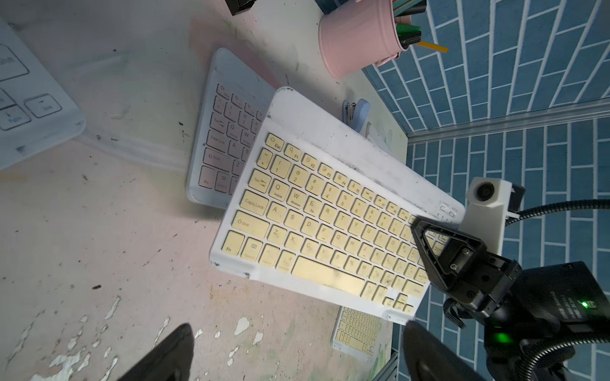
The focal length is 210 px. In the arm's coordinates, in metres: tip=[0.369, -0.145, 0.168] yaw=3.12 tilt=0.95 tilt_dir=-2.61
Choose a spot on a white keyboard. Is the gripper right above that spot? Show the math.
White keyboard: at (238, 96)
Spot straight below the gripper: (169, 259)
Gap right in the picture ≈ 0.067 m
Gap up in the picture ≈ 0.157 m
Picture right, in the arm's axes = (cos(yaw), sin(yaw)) = (cos(3.12), sin(3.12)) = (-1.000, 0.022)
Picture up, in the arm's axes = (-sin(yaw), cos(yaw)) = (-0.022, -1.000)
Move = gap right × picture right + gap up × picture up = 0.067 × (-1.000, 0.022) + 0.157 × (-0.022, -1.000) = (-0.070, -0.156) m
Goal = tip + move = (0.369, -0.145) + (-0.070, -0.156) = (0.299, -0.301) m
Length of the move = √((-0.070)² + (-0.156)²) = 0.171 m
Lined up (within 0.02 m)? 0.171 ≥ 0.02, so no
